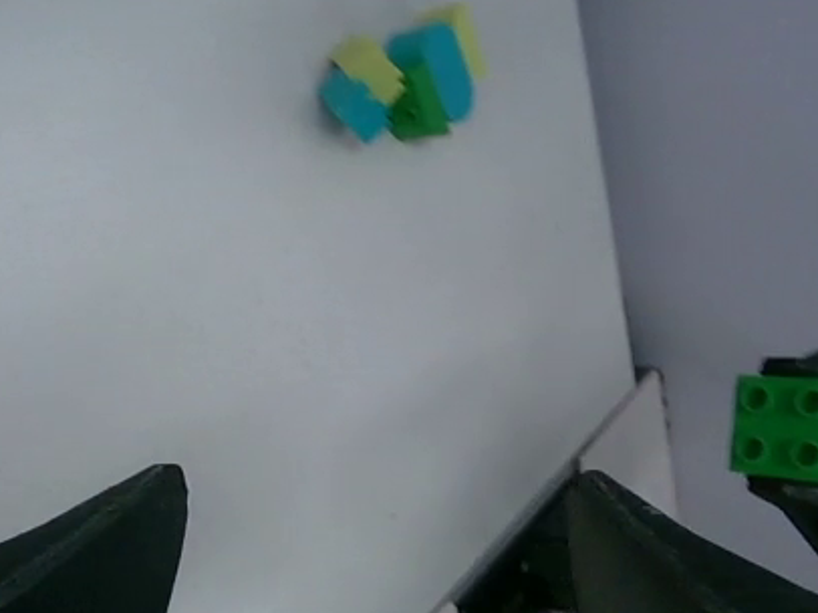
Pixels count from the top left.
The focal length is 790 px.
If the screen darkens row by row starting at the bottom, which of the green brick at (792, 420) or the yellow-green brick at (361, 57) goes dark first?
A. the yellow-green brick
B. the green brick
B
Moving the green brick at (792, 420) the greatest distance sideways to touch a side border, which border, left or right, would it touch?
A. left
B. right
A
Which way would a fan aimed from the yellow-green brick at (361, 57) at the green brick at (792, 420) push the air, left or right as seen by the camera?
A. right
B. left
A
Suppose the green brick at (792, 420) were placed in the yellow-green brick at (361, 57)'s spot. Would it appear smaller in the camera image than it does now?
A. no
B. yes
B
